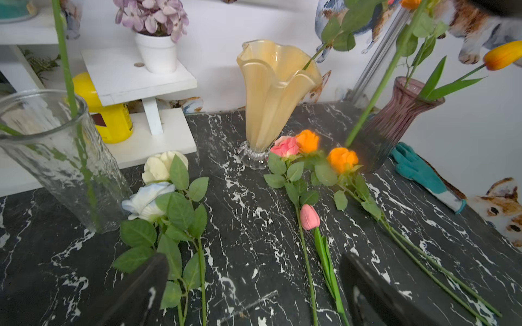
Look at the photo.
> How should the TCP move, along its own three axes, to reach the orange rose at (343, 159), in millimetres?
It's 215 millimetres right, 112 millimetres down and 334 millimetres forward in the gripper's frame.
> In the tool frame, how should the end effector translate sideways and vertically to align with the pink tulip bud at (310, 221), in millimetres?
You'd move 104 millimetres right and 164 millimetres down.
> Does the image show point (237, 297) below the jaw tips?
Yes.
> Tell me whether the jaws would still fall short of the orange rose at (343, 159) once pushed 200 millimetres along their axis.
Yes
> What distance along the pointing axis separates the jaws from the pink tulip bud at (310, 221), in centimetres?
I'd say 19 centimetres.
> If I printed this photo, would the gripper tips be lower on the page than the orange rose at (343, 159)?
Yes.
